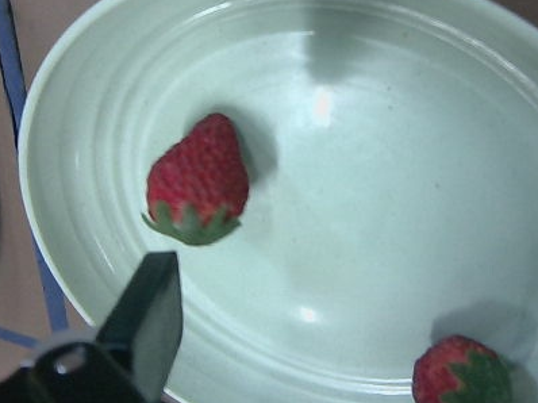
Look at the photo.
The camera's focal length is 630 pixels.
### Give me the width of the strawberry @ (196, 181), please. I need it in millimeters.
Around 29 mm

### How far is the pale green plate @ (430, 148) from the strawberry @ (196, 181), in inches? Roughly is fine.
Around 3 in

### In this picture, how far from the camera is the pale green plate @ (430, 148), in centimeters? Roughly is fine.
Around 18 cm

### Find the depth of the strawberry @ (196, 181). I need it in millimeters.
Around 179 mm

